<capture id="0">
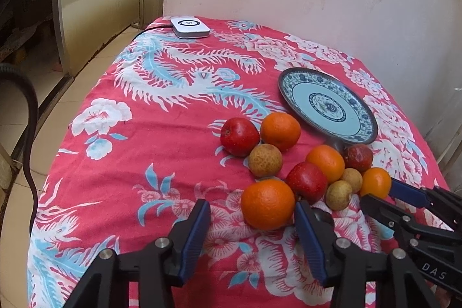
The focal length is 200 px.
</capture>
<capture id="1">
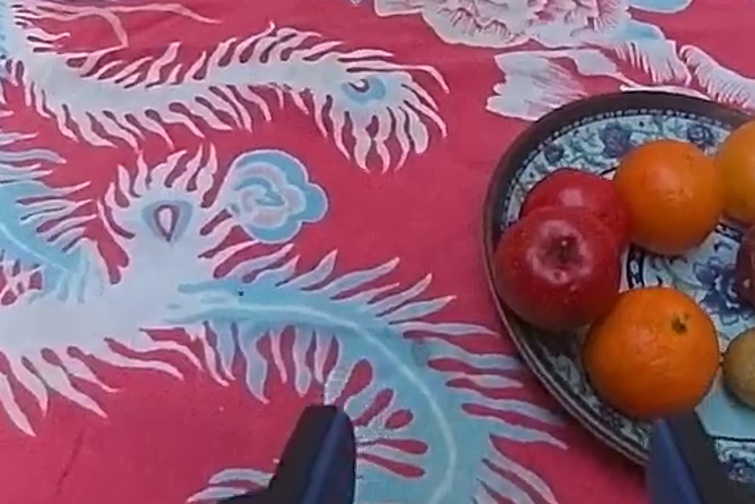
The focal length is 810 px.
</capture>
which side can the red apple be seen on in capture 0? right
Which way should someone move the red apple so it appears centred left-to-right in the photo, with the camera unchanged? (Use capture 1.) left
